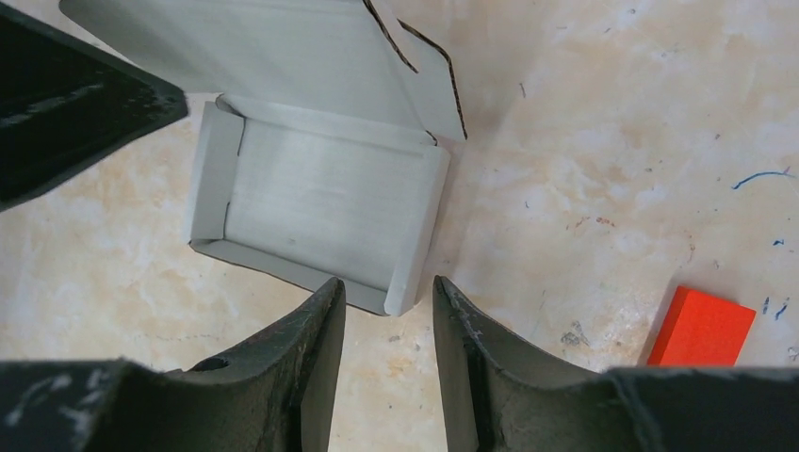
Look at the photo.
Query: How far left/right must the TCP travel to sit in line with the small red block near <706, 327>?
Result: 12.7cm to the right
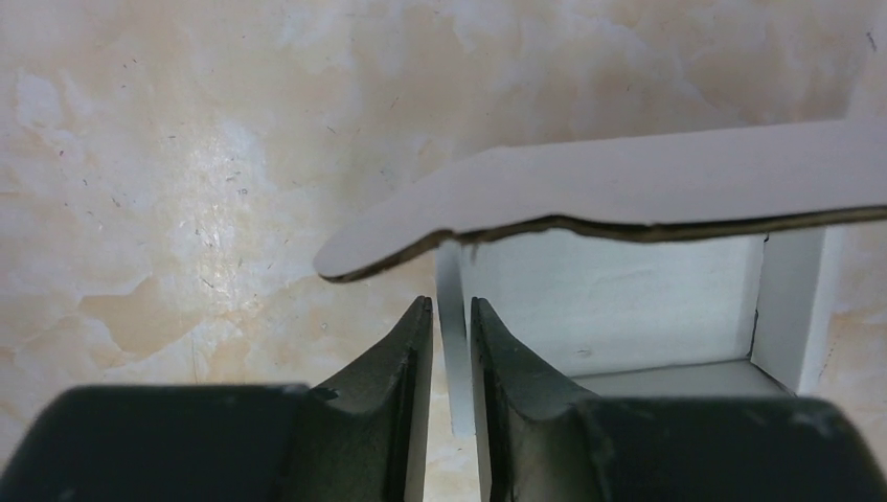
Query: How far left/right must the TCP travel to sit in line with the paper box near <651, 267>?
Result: 7.6cm to the right
